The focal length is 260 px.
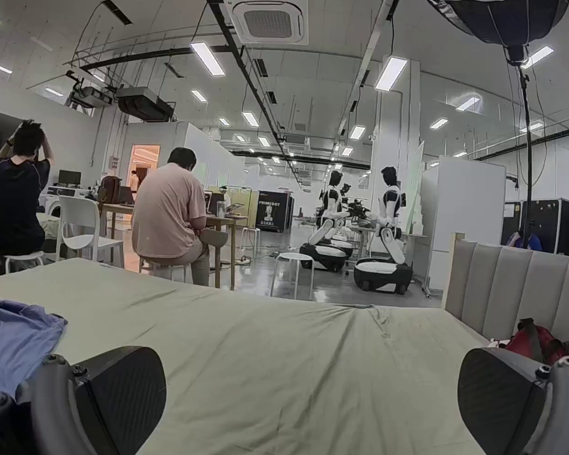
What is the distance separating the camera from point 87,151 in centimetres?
603.2

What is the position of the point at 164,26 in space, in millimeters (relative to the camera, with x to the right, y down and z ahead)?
(-3127, -4842, 4799)

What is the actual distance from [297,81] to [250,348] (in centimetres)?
784.4

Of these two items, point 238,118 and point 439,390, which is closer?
point 439,390

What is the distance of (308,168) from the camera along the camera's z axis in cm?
814.7

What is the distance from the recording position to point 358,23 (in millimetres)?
4286

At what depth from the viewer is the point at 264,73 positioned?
695.5 cm

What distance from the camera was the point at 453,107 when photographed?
6039mm

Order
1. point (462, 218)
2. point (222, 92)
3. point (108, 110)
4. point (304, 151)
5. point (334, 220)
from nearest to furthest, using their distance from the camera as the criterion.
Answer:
point (462, 218) → point (334, 220) → point (108, 110) → point (222, 92) → point (304, 151)

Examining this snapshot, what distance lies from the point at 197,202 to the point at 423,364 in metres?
1.530

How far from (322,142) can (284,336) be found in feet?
27.180

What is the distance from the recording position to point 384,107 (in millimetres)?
5613

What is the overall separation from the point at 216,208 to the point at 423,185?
298.3cm

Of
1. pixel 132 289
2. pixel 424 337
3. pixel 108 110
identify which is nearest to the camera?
pixel 424 337

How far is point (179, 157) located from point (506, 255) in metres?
1.931

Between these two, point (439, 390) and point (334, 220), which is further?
point (334, 220)

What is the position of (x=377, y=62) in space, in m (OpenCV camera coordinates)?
(2.263, -4.203, 5.483)

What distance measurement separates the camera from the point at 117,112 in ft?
20.675

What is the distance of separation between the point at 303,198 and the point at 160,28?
640.8 cm

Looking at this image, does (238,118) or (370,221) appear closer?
(370,221)

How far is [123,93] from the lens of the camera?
17.573 ft

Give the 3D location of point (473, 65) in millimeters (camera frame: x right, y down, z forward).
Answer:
(4474, -3970, 4375)

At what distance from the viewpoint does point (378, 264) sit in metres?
2.976
